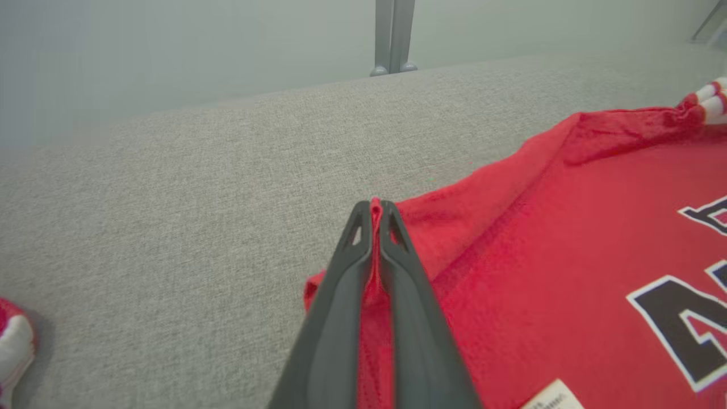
**Question:** Determine whether point x=295, y=281 is positioned farther from the camera than point x=588, y=29.
**Answer:** nope

**Question:** Determine whether point x=404, y=95 is positioned farther from the camera than point x=117, y=259.
**Answer:** yep

**Question:** Determine whether point x=241, y=126 is positioned farther from the camera than point x=563, y=308.
**Answer:** yep

**Question:** what's the real distance point x=588, y=29 to point x=563, y=308
**Answer:** 33.3 in

